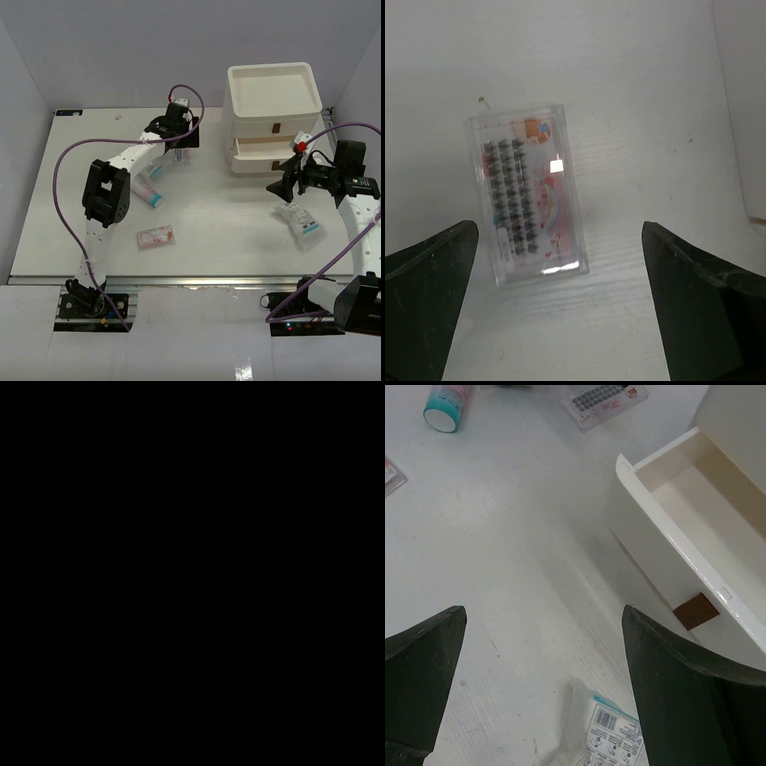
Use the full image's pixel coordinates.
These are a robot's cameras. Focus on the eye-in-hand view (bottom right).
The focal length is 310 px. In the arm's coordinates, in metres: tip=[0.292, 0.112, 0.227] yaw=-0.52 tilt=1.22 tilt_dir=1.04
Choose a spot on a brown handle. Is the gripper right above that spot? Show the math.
Brown handle: pixel (696, 611)
Spot straight below the gripper: (547, 656)
Gap right in the image ≈ 0.115 m
Gap up in the image ≈ 0.022 m
Image right, in the arm's axes = (cos(yaw), sin(yaw)) = (cos(-0.52), sin(-0.52)) = (0.868, -0.497)
Image up, in the arm's axes = (-sin(yaw), cos(yaw)) = (0.497, 0.868)
Move = gap right × image right + gap up × image up = 0.115 × (0.868, -0.497) + 0.022 × (0.497, 0.868) = (0.111, -0.038) m
Target = tip + move = (0.292, 0.112) + (0.111, -0.038) = (0.403, 0.074) m
Distance to move = √(0.111² + (-0.038)²) = 0.117 m
Lined up (within 0.02 m)? 0.117 ≥ 0.02, so no
